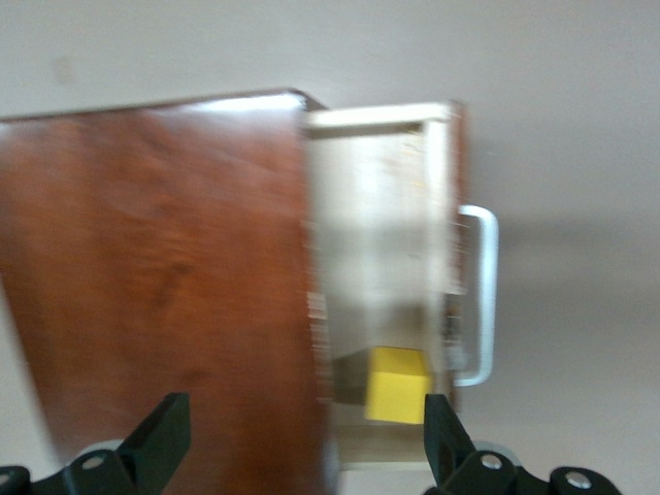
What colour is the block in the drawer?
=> Yellow
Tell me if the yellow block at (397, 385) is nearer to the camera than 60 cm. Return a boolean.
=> True
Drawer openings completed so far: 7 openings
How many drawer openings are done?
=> 7 openings have been completed so far.
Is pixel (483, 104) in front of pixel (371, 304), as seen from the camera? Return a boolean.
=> False
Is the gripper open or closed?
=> Open
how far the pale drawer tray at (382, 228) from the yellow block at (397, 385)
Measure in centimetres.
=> 13.3 cm
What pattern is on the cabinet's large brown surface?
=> Wood grain
